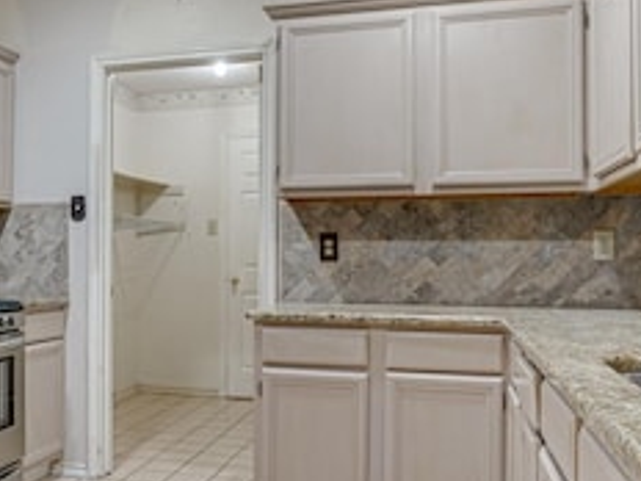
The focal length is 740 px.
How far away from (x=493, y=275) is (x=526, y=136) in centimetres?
62

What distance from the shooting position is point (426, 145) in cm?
311

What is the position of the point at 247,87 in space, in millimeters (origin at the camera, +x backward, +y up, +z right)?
(-5601, 1161, -594)

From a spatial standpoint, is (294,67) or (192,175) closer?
(294,67)

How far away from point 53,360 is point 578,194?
8.15ft

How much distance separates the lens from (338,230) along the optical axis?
3423 millimetres

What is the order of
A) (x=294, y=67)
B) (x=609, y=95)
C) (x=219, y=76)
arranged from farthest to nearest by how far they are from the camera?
(x=219, y=76) → (x=294, y=67) → (x=609, y=95)

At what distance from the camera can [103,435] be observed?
11.8ft

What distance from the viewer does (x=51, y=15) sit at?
3678 millimetres

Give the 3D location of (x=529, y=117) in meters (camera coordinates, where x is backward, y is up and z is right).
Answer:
(-3.06, 0.48, 0.79)

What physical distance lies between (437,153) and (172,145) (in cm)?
323

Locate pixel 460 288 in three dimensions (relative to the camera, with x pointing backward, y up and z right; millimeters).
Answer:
(-3349, -211, 576)

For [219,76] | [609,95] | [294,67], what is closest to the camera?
[609,95]

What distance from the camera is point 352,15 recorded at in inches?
124

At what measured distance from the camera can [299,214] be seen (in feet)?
11.3

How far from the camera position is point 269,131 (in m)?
3.43

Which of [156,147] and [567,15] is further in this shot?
[156,147]

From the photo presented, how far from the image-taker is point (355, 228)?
3.41m

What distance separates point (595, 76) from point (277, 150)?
1.25 metres

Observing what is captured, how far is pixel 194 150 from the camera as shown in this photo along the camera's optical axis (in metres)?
5.81

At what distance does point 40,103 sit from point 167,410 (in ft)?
8.09

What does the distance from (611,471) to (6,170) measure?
330 cm

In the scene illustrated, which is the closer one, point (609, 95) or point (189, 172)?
point (609, 95)
